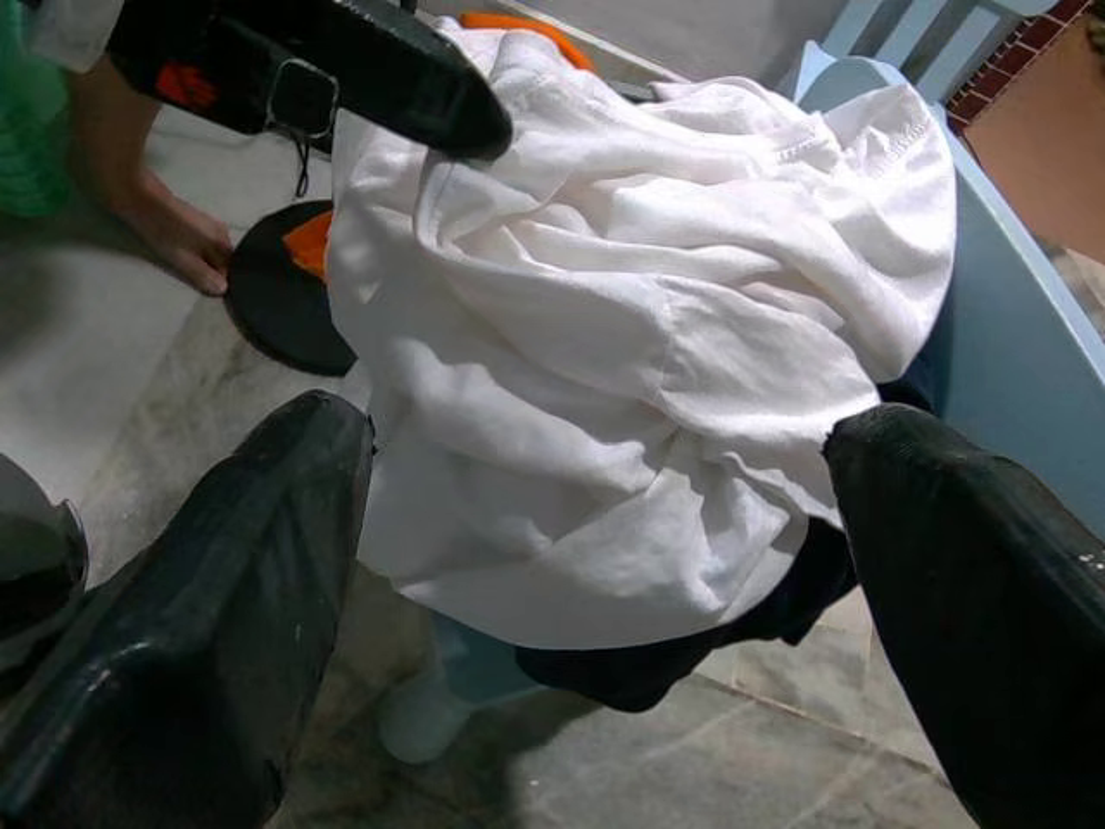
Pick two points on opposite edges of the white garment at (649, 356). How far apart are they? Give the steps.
Actual span: about 22.1 cm
Opposite edges: (334, 311), (874, 389)
Span in the image = sqrt((874 - 334)^2 + (389 - 311)^2) = 546 px
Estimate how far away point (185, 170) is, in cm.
106.1
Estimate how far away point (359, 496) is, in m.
0.095
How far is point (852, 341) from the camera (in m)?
0.321
